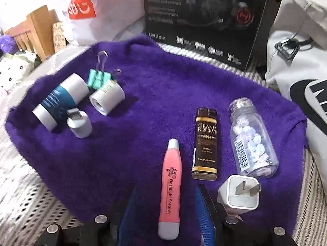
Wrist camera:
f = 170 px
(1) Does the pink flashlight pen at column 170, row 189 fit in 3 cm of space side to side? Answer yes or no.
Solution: Yes
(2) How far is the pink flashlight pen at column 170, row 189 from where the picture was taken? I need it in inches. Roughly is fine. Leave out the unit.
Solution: 5
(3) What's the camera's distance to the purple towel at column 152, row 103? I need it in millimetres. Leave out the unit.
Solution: 190
